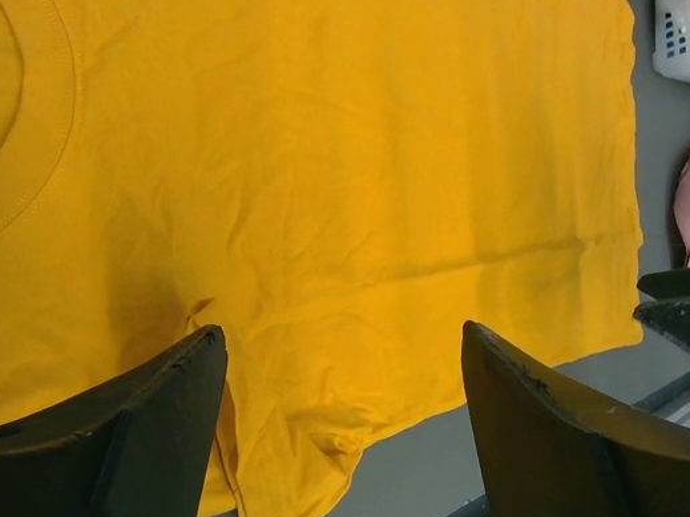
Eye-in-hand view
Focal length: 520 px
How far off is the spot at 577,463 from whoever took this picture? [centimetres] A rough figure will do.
approx. 7 cm
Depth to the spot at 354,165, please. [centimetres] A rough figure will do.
approx. 32 cm
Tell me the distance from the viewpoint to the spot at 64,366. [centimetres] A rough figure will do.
approx. 22 cm
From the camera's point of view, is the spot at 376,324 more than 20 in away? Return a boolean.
false
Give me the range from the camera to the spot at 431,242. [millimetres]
approx. 364 mm
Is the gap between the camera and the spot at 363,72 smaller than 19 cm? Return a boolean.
false
